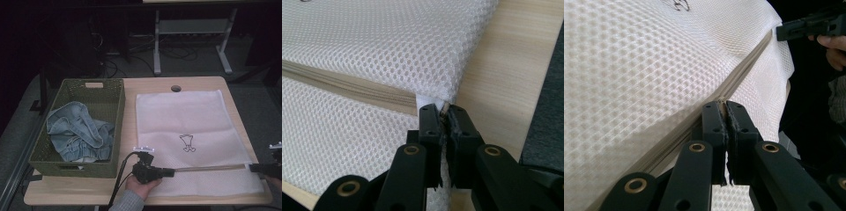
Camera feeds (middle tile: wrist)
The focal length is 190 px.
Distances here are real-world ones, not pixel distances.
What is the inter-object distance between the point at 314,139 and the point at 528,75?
17.1 centimetres

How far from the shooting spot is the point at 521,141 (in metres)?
0.13

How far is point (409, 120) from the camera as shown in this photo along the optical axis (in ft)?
0.41

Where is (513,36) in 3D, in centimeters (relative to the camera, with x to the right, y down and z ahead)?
(6.8, -5.2, 14.5)

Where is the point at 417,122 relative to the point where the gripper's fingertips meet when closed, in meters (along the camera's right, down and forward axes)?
(-0.012, 0.004, 0.009)

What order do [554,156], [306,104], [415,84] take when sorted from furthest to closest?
[554,156] > [306,104] > [415,84]

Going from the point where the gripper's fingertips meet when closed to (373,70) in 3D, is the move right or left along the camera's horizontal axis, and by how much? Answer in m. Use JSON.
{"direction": "left", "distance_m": 0.039}

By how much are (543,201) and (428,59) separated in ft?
0.27

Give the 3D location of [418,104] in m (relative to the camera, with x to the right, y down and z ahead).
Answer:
(-0.003, -0.001, 0.112)

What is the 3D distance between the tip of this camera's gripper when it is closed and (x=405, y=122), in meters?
0.02

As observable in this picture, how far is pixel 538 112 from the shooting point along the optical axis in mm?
750

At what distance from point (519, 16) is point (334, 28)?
0.16 m

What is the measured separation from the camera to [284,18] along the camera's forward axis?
8.08 inches

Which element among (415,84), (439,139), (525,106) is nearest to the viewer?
(439,139)

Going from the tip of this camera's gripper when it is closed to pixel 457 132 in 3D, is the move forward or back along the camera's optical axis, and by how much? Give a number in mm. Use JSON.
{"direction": "back", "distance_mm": 35}

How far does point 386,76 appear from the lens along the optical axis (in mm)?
118

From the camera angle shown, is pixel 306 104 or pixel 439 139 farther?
pixel 306 104

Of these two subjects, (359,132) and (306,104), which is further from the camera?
(306,104)

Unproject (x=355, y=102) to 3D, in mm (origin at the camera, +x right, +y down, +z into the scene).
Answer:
(-50, -2, 143)

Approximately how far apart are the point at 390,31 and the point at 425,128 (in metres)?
0.09

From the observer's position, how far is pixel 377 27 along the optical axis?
15.1 centimetres

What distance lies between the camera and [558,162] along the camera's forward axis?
703mm

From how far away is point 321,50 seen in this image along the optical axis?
0.512 feet

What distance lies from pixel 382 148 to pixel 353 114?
0.04m

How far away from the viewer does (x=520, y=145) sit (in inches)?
5.11

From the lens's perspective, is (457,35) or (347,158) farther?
(347,158)

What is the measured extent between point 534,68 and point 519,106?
0.098 feet
